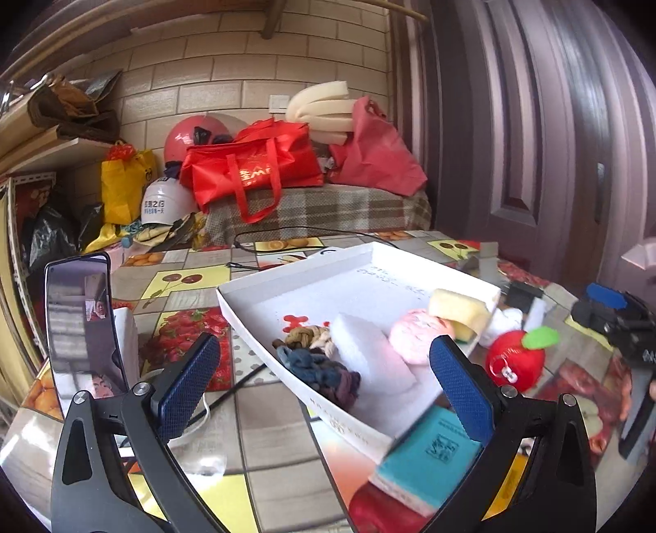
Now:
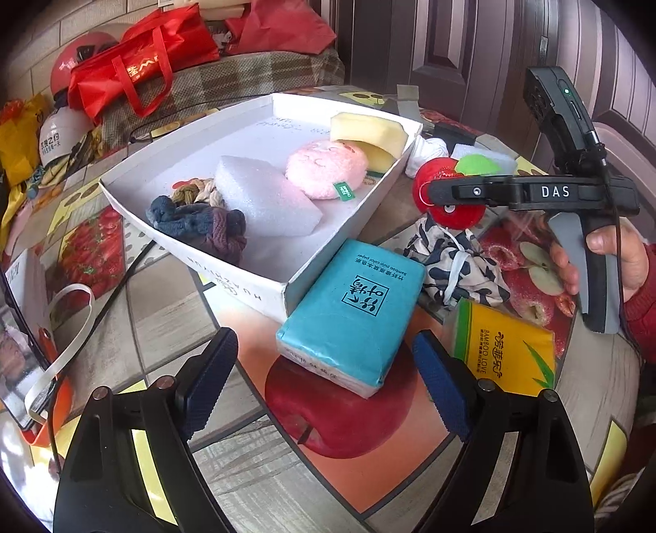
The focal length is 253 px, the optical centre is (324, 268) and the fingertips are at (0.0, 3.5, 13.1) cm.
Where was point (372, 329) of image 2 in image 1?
[444, 473]
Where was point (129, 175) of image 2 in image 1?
[243, 291]
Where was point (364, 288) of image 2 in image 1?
[442, 443]
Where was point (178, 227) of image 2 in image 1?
[309, 375]
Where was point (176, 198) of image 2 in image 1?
[295, 338]
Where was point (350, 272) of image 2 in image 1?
[433, 430]
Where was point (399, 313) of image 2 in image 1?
[463, 463]
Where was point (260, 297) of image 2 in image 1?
[367, 442]
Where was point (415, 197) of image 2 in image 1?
[487, 367]
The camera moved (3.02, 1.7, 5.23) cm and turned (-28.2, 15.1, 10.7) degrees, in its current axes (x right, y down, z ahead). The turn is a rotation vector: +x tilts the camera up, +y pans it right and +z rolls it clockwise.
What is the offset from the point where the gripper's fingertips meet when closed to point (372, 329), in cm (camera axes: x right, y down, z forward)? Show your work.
Same point in image 1: (444, 473)
Lens distortion: too large to triangulate
Estimated depth: about 10.6 cm
Right of the camera = (x - centre x) * depth / focal length = (372 - 324) * 10.6 / 253 = 2.0 cm
Down from the camera = (y - centre y) * depth / focal length = (329 - 268) * 10.6 / 253 = 2.6 cm
From the fingertips = (right, down, depth) - fingertips = (2.0, 2.6, 10.6) - (0.0, 3.5, 13.1) = (2.0, -0.9, -2.5) cm
Between the fingers? maybe
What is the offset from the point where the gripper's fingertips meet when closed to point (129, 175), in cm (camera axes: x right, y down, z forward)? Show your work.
Same point in image 1: (243, 291)
Lens distortion: too large to triangulate
Estimated depth: about 19.3 cm
Right of the camera: about -20.5 cm
Down from the camera: about -9.8 cm
From the fingertips = (right, down, depth) - fingertips = (-20.5, -9.8, 19.3) - (0.0, 3.5, 13.1) = (-20.5, -13.3, 6.2) cm
Between the fingers? no
